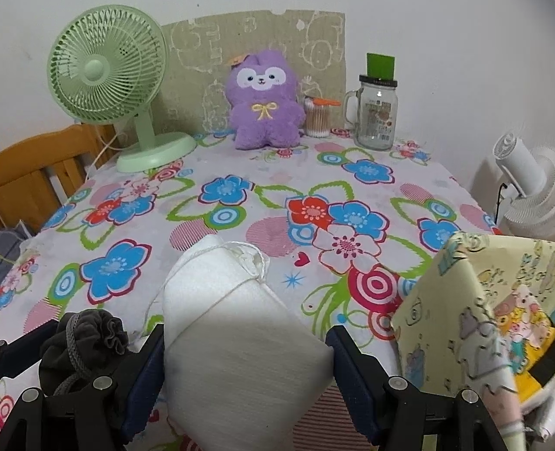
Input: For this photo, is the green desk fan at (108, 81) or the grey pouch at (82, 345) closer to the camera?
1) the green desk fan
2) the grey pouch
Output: 2) the grey pouch
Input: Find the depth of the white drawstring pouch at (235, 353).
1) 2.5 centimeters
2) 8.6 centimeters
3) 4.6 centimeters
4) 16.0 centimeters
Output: 2) 8.6 centimeters
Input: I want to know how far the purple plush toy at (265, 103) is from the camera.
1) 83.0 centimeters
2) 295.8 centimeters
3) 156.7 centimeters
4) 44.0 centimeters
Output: 4) 44.0 centimeters
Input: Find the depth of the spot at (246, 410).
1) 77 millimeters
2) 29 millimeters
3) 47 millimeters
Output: 1) 77 millimeters
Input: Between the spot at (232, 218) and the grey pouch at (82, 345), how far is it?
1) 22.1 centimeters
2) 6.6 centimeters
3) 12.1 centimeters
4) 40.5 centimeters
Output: 1) 22.1 centimeters
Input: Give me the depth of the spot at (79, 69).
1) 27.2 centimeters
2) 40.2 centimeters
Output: 1) 27.2 centimeters
